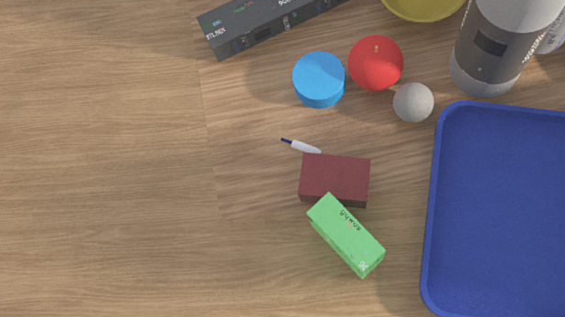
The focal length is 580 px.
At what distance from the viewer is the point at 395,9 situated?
25.64 inches

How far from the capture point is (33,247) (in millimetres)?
639

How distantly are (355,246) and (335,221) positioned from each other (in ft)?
0.094

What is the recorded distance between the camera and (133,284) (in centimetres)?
61.4

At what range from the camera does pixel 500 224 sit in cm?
58.1

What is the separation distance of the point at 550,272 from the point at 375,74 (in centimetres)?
26.4

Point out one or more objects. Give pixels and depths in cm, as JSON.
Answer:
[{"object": "ball", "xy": [413, 102], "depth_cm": 58.8}, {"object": "plug", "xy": [302, 146], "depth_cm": 62.4}]

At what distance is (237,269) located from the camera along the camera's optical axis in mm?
605

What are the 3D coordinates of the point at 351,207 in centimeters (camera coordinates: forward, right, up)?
(60.8, 7.3, -5.2)

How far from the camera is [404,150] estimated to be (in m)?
0.618

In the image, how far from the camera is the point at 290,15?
649 millimetres

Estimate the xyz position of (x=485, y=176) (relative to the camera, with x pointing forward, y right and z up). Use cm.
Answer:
(59.6, 21.2, -1.9)

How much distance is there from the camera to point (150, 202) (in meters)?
0.637
